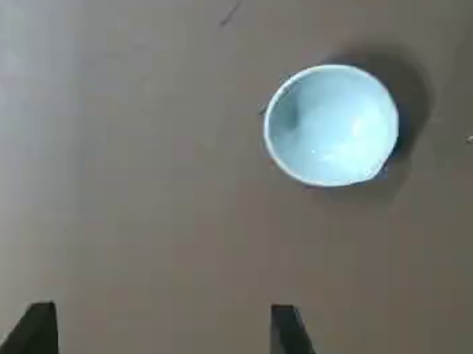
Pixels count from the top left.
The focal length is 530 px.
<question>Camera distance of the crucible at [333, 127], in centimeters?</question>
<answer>I'd say 28.2 centimeters.</answer>
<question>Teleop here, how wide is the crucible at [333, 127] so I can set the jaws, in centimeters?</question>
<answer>Looks like 6.7 centimeters.</answer>
